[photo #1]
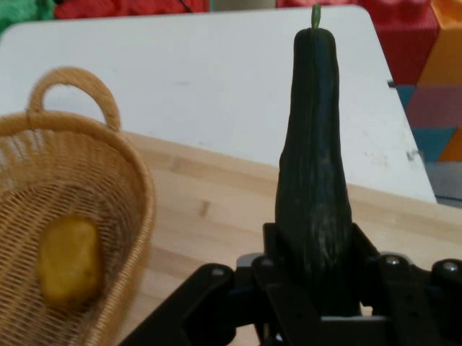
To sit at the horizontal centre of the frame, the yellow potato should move right.
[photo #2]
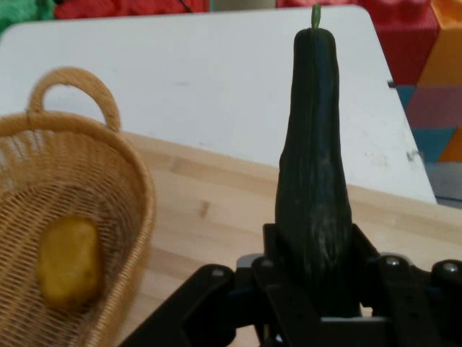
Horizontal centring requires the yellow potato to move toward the right.
